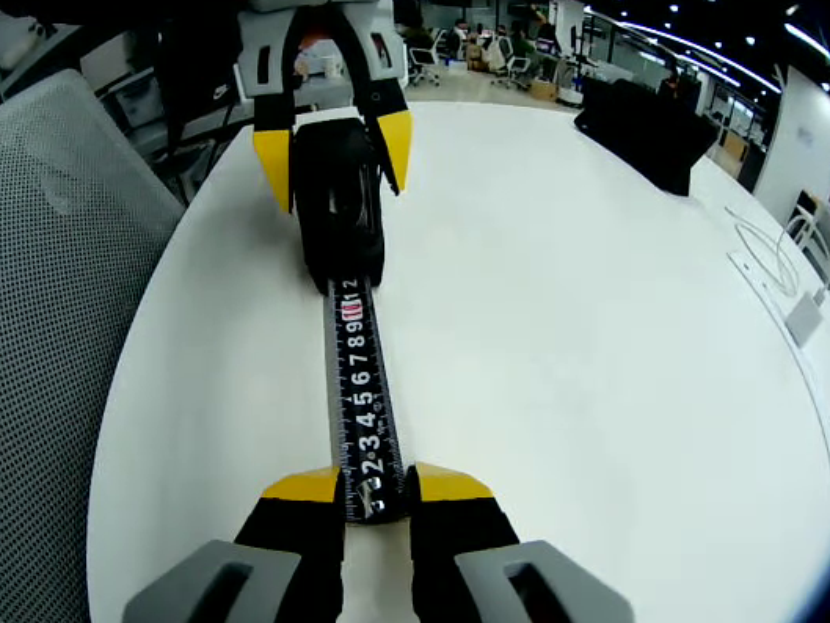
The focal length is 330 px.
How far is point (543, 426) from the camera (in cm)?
13.0
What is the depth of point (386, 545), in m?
0.104
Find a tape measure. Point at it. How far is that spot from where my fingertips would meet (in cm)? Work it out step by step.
Where the fingertips would meet: at (378, 463), depth ≈ 12.5 cm
Tape measure: at (371, 459), depth ≈ 12.0 cm
Forward = object depth − fingertip depth = 12.0 − 12.5 = -0.5 cm
Right of the fingertips ≈ -0.3 cm
Down from the fingertips ≈ -0.5 cm
Total distance = √(forward² + right² + down²) = √((-0.5)² + (-0.3)² + (-0.5)²) = 0.8 cm
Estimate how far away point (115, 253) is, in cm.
20.8
